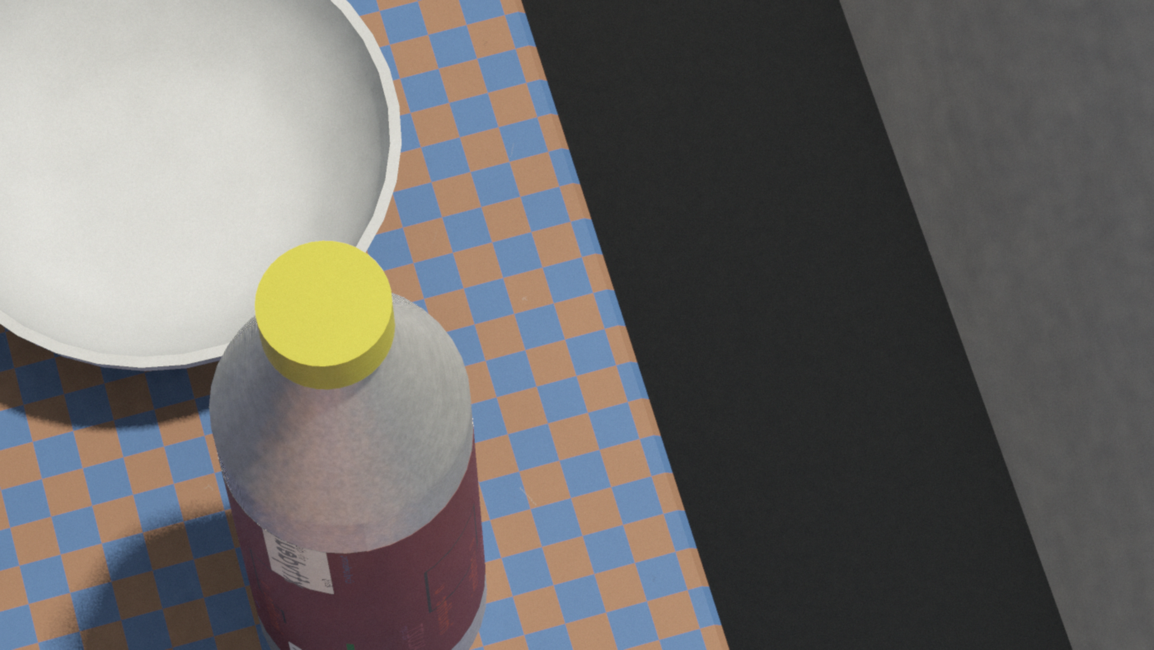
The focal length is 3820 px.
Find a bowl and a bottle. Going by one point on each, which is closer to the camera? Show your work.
Bowl: at (179, 165), depth ≈ 104.7 cm
Bottle: at (350, 461), depth ≈ 85.8 cm
Comparison: 85.8 < 104.7
Closer: bottle
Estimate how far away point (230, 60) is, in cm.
105.4
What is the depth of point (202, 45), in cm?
105.4
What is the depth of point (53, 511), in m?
1.010
